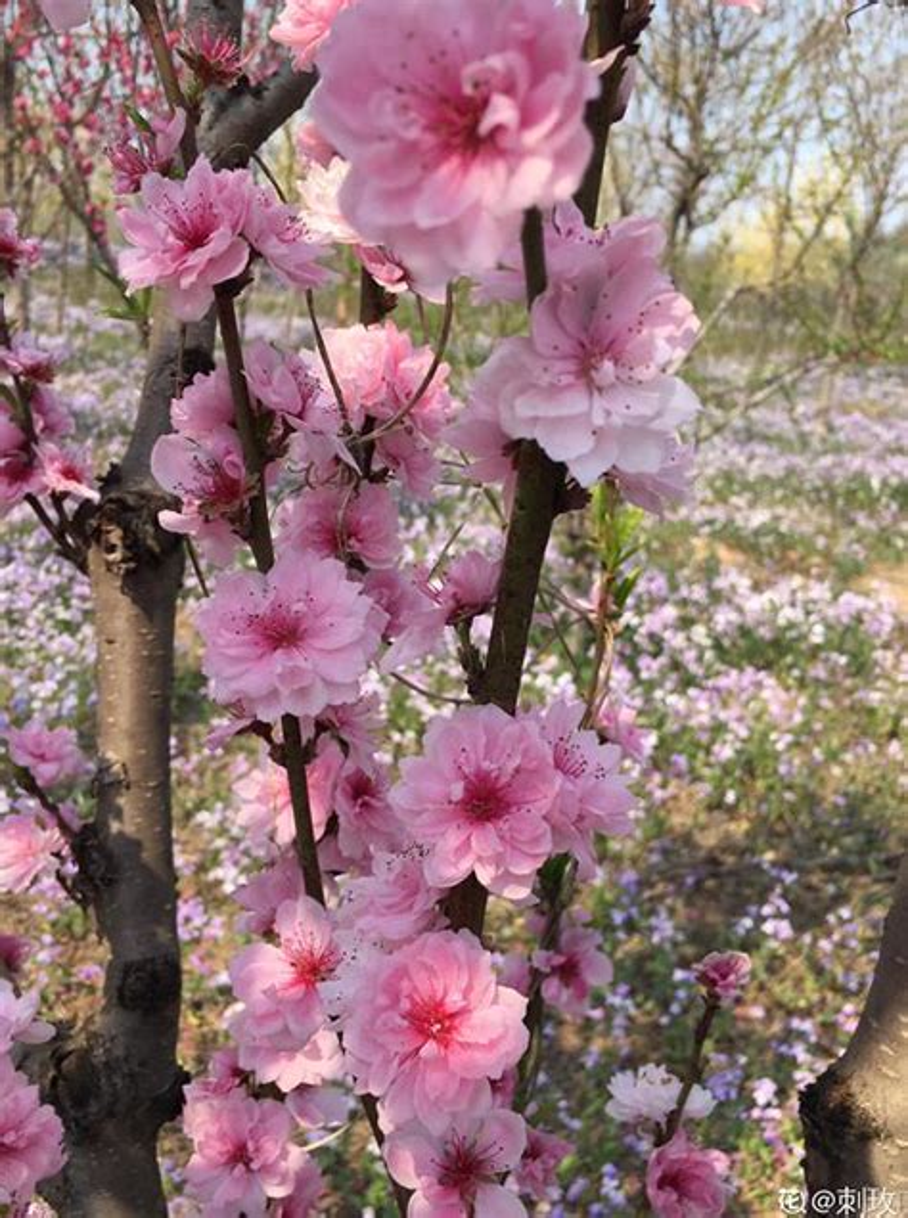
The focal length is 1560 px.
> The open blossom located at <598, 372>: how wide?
It measures about 0.04 metres.
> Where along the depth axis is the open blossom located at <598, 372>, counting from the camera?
0.31 metres, roughly.
